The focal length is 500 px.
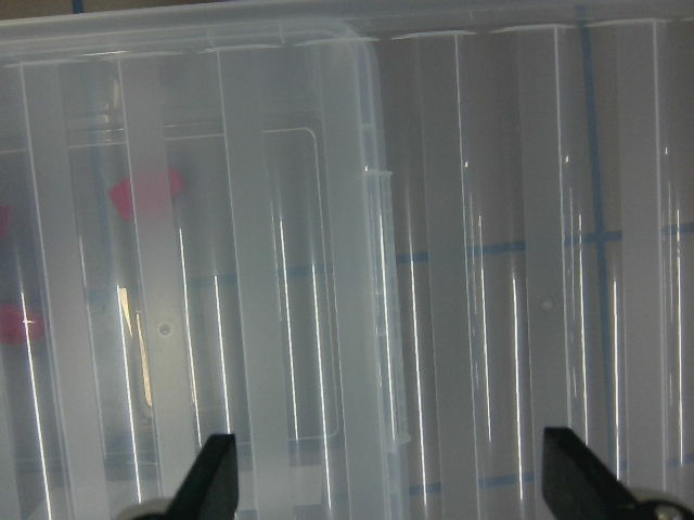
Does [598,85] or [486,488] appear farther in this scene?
[486,488]

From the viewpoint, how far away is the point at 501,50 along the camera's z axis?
48.6 cm

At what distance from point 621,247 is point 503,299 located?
0.422 feet

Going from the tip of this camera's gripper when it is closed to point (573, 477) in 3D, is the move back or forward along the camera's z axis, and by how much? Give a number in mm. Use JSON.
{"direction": "back", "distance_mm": 36}

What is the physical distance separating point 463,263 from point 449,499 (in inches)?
9.69

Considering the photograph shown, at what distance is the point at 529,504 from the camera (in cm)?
52.4

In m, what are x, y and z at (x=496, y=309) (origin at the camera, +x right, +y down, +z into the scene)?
(0.148, 0.050, 0.507)

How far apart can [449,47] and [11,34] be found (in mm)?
358

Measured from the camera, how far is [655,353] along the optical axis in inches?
20.18

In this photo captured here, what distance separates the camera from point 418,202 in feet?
1.631

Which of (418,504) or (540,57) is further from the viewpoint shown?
(418,504)

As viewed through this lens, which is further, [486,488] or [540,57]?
[486,488]

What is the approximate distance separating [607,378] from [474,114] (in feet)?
0.985

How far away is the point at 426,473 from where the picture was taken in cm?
51.9

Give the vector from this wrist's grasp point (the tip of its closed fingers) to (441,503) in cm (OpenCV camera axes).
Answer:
(8.4, 19.4, 36.1)

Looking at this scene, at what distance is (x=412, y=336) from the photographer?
508 mm

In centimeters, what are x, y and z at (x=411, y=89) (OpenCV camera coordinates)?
(6.0, -16.5, 48.8)

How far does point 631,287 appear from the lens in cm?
50.7

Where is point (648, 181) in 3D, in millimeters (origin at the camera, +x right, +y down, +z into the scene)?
(297, -78, 498)

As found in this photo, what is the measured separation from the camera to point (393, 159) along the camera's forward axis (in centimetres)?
49.3

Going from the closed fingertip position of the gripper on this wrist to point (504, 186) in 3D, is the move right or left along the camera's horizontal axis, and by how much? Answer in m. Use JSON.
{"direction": "right", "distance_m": 0.141}

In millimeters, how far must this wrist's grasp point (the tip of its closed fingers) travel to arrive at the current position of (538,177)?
404

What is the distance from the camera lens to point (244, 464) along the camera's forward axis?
0.355 metres

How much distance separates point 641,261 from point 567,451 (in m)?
0.447

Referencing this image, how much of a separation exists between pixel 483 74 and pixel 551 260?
0.195 metres
